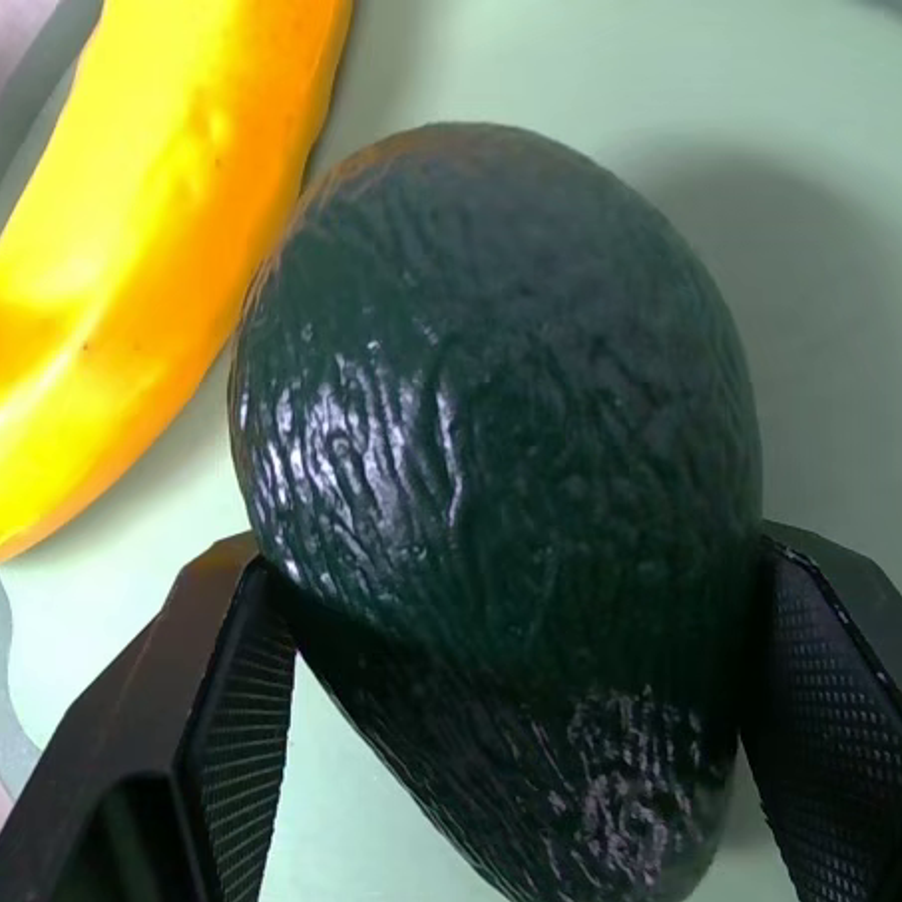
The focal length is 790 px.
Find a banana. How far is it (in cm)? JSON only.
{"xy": [86, 329], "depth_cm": 12.3}
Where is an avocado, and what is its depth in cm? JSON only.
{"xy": [498, 447], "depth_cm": 6.5}
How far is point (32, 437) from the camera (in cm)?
12.8
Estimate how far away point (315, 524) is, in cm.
7.2
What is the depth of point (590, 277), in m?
0.067
